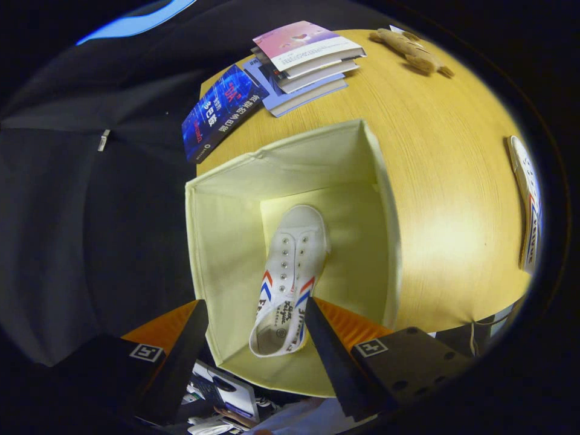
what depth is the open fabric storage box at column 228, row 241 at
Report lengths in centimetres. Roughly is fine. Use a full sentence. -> The z-distance from the camera to the open fabric storage box at column 228, row 241 is 24 cm.
